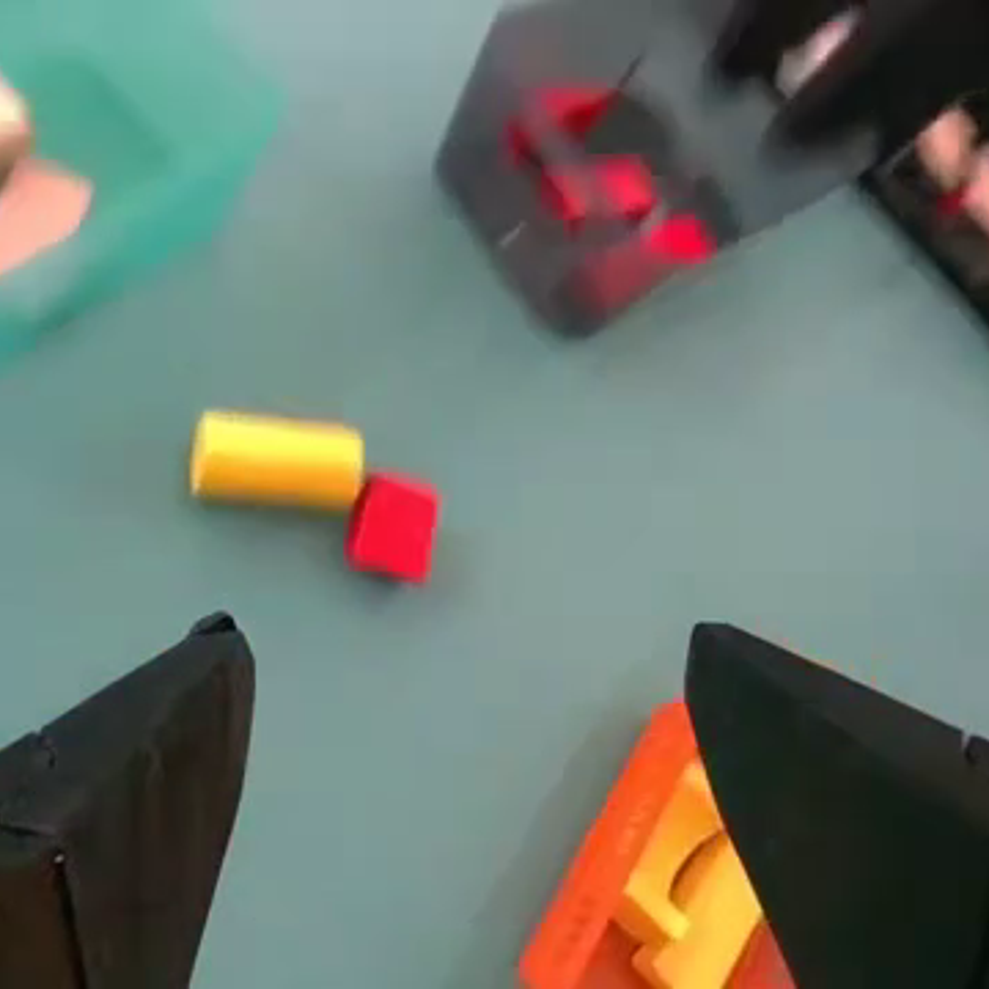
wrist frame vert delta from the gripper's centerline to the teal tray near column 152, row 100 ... 8.8 centimetres up
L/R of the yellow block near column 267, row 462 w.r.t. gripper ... left
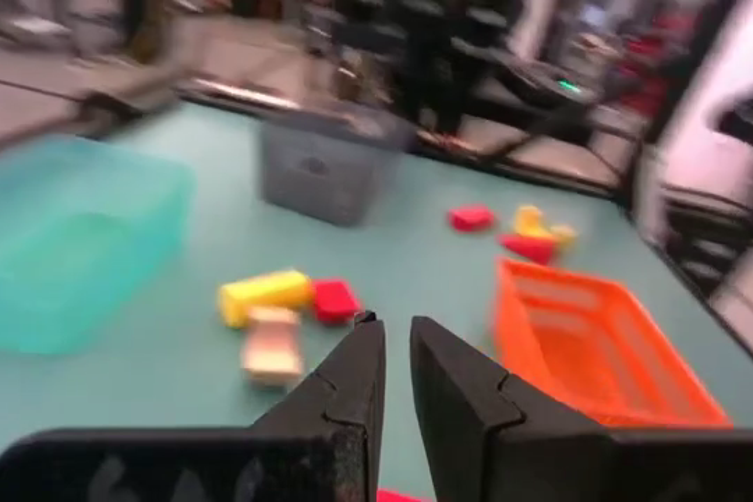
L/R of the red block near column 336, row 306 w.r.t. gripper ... left
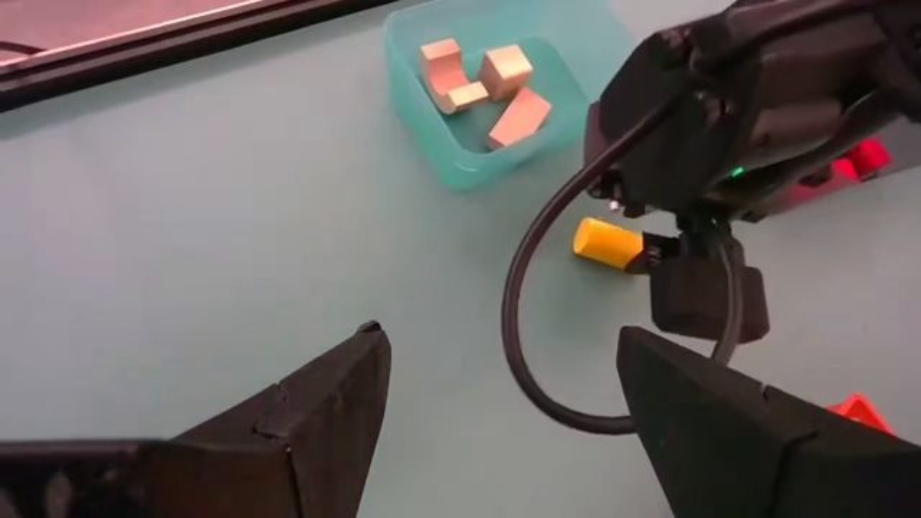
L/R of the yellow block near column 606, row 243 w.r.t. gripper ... right
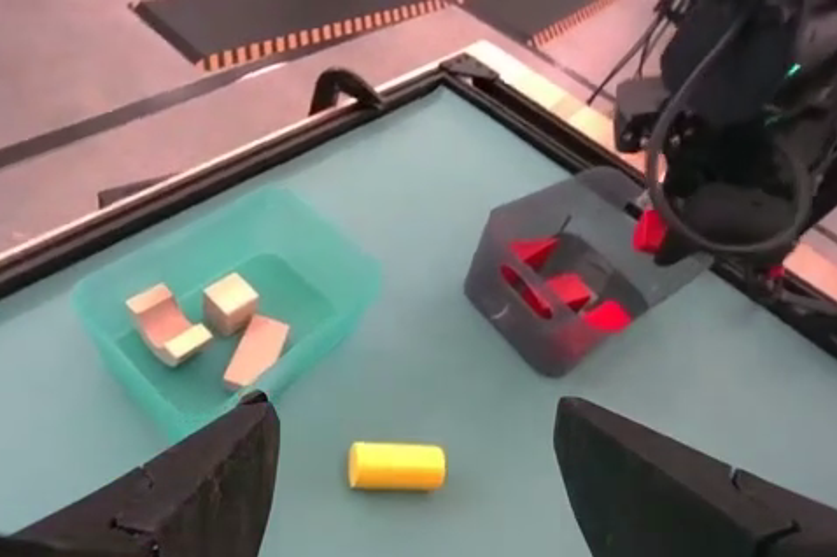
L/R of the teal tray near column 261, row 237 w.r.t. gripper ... left
